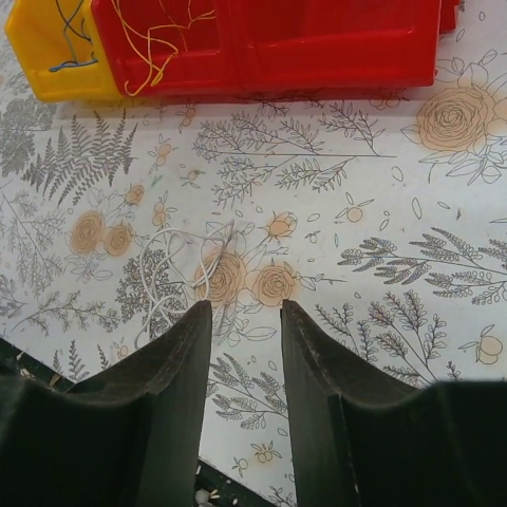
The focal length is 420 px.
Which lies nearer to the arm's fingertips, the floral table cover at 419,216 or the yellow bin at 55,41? the floral table cover
